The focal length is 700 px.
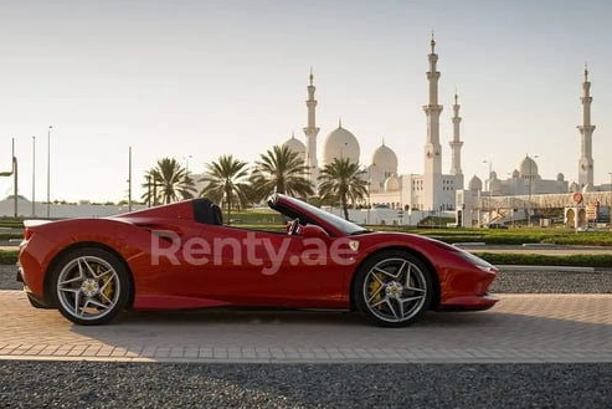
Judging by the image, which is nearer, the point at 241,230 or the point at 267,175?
the point at 241,230

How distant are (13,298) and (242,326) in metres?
3.33

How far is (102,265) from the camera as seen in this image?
21.2 ft

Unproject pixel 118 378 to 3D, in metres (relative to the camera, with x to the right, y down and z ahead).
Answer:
(-1.17, 1.08, 4.27)

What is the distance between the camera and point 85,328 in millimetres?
6288

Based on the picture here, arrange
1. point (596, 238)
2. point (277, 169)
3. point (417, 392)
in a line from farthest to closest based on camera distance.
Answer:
point (277, 169) > point (596, 238) > point (417, 392)

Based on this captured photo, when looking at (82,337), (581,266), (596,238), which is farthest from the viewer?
(596,238)

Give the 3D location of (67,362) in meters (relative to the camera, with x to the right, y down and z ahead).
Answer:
(-1.66, 1.10, 4.74)

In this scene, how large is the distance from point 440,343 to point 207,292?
2123mm

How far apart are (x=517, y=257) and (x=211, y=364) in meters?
10.9

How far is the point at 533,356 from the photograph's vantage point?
5285mm

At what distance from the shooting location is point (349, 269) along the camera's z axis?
6549 millimetres

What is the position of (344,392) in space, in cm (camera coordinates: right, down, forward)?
(22, 109, 404)

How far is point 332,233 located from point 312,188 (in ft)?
149

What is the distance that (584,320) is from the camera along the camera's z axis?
730 cm

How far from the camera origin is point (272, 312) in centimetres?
775

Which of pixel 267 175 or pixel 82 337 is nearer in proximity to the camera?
pixel 82 337

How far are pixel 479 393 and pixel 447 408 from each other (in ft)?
1.46

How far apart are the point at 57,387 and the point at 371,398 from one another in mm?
1828

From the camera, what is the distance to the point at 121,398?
376cm

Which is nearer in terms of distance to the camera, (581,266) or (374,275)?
(374,275)

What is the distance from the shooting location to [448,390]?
4132 mm

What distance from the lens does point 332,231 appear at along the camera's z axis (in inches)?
261
